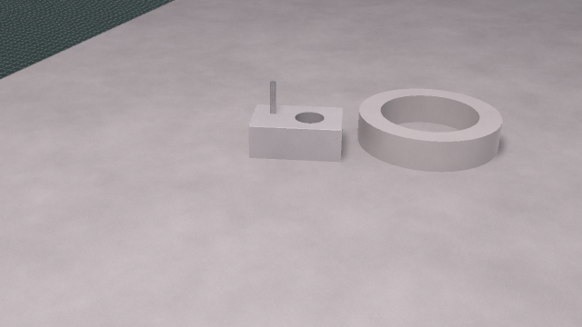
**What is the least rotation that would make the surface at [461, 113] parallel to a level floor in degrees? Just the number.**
90

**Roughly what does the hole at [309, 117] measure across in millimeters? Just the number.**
22

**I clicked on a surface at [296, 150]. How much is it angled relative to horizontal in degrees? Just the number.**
90

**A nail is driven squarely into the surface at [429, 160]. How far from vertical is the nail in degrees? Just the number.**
90

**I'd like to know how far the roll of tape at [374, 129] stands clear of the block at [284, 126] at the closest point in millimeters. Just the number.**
13

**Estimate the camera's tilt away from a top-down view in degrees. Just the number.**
64

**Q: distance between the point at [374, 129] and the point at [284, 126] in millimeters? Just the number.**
67

